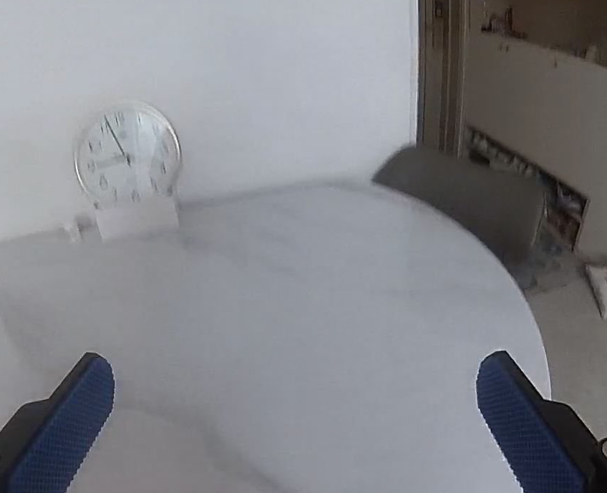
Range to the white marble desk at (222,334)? 27.7 inches
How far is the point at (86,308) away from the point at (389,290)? 22.3 inches
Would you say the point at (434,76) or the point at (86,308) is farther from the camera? the point at (434,76)
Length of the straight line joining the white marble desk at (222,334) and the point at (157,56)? 24.3 inches
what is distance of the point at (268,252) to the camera 35.2 inches
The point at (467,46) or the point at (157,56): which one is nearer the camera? the point at (157,56)
